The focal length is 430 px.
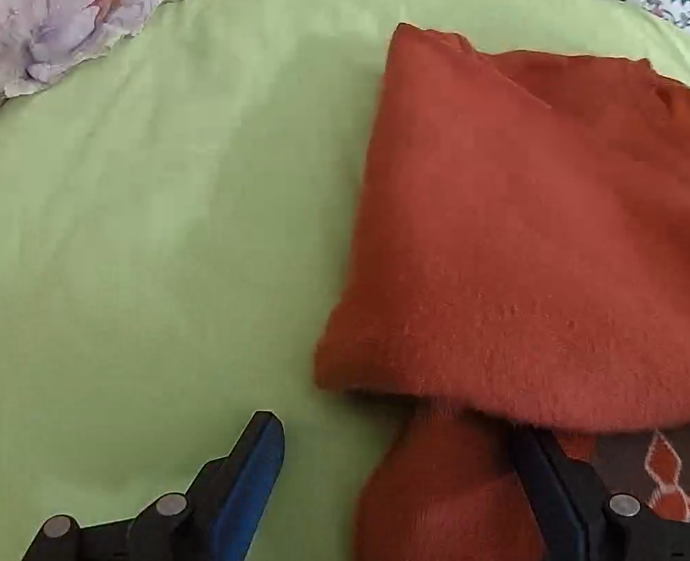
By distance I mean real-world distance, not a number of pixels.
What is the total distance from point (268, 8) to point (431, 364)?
29.5 cm

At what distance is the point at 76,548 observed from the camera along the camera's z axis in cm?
6.2

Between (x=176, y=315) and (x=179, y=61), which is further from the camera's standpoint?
(x=179, y=61)

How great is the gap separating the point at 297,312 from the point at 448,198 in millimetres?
69

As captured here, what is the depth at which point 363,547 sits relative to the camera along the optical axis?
0.357ft

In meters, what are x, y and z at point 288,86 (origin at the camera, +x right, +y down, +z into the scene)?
(-0.035, -0.111, 0.228)

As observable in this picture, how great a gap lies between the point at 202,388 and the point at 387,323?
0.073 meters

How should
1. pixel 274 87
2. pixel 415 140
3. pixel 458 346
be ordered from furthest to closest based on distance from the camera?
pixel 274 87 > pixel 415 140 > pixel 458 346

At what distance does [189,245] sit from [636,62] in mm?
327

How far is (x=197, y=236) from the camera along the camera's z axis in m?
0.180

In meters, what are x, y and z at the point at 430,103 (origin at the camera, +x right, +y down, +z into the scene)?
(0.034, -0.076, 0.168)

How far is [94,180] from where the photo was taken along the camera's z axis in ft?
0.690

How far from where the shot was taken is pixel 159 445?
13.2cm

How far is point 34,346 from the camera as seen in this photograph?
0.150 meters

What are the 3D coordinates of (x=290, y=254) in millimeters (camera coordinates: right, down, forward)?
(-22, -11, 173)

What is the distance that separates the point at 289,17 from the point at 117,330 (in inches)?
9.57

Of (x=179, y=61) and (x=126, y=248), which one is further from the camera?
(x=179, y=61)

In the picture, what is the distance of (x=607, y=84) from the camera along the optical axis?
0.716ft

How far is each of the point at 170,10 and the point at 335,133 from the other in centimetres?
22.5

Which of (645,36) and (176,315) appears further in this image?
(645,36)

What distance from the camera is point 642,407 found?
4.18 inches

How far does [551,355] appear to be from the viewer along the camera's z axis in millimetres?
111

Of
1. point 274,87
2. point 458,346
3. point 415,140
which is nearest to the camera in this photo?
point 458,346
